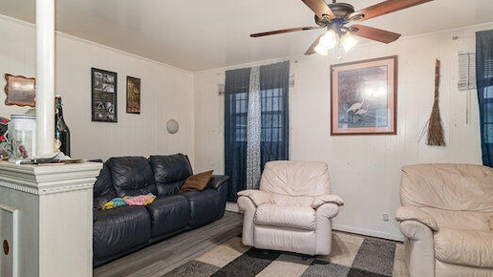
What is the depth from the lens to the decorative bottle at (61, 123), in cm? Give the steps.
Opposite edges: (61, 96), (63, 153)
Actual size across the view ≈ 34.7 cm
Size in pixels = sqrt((63 - 61)^2 + (153 - 96)^2) = 57 px
Focal length ≈ 260 px
Depth = focal length * actual size / size in pixels = 260 * 34.7 / 57 = 158.3 cm
